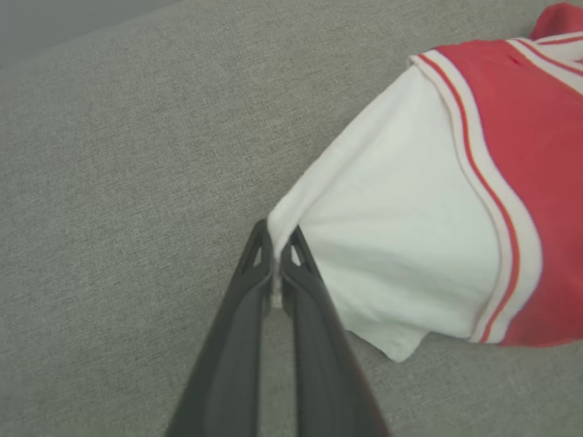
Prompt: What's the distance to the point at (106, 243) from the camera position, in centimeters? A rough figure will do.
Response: 17 centimeters

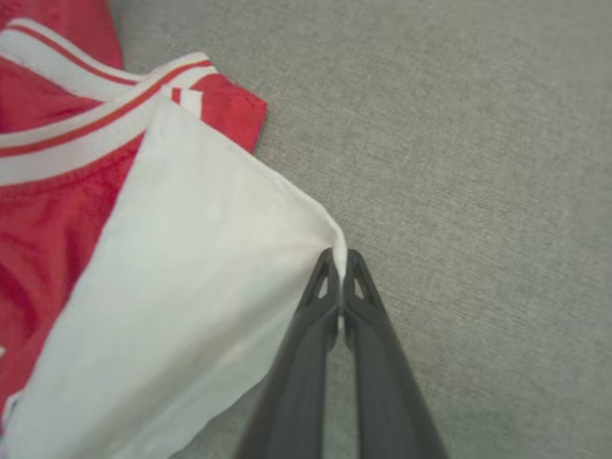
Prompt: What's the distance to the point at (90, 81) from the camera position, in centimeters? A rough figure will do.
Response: 14 centimeters

